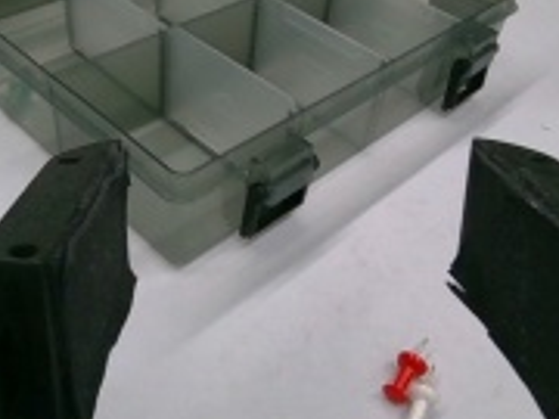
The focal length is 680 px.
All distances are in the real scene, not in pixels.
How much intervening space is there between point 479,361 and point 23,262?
0.17 metres

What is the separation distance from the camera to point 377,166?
0.866 ft

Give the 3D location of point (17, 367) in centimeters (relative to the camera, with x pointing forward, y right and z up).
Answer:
(7.4, -2.9, -1.8)

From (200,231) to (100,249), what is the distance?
122mm

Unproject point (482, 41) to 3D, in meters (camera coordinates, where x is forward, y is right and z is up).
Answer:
(0.274, 0.082, 0.068)

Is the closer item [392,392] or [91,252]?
[91,252]

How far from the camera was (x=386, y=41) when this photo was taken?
11.52 inches

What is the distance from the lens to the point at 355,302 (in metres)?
0.21

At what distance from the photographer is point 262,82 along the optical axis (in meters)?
0.22

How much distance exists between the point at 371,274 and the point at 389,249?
0.01m

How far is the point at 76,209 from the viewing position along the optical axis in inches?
3.23

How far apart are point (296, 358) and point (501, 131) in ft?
0.49

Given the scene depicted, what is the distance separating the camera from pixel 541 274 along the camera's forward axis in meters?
0.09

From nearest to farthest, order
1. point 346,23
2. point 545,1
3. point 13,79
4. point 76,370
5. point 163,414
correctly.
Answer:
point 76,370 < point 163,414 < point 13,79 < point 346,23 < point 545,1

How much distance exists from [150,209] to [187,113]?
0.06 m

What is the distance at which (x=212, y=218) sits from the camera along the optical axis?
209mm

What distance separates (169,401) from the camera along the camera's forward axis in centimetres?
18.3

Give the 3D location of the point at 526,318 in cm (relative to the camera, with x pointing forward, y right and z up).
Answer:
(9.1, 3.2, -1.4)

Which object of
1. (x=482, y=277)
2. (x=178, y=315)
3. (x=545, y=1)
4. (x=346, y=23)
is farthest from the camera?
(x=545, y=1)

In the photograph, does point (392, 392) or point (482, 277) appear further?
point (392, 392)

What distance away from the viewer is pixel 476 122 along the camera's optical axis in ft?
0.96

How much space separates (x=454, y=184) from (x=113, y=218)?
19.1 centimetres

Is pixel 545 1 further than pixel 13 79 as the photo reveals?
Yes
